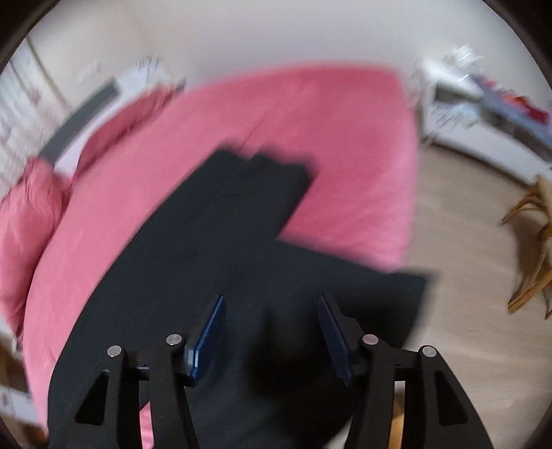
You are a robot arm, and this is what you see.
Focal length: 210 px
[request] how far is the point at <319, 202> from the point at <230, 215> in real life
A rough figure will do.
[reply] 114 millimetres.
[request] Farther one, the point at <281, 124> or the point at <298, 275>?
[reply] The point at <281, 124>.
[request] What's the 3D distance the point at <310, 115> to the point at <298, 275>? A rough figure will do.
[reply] 336 millimetres.
